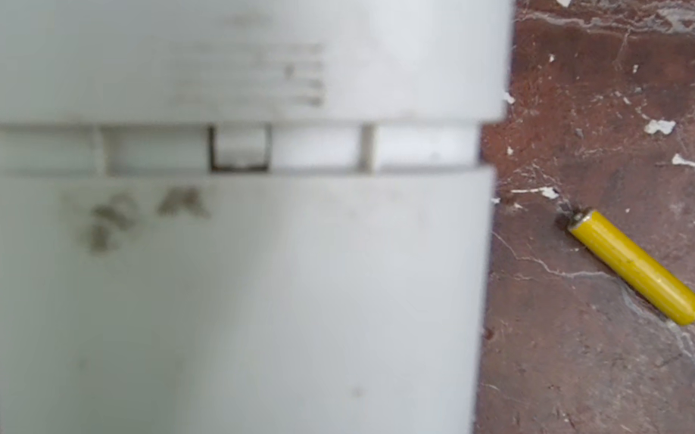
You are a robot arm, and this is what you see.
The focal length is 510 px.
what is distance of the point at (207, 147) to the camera Depth: 0.05 metres.
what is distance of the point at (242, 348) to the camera Depth: 0.05 metres.
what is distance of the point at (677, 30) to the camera Depth: 0.20 metres.
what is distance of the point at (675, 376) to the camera Depth: 0.19 metres.
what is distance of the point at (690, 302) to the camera Depth: 0.19 metres.
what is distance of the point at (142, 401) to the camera Depth: 0.05 metres.
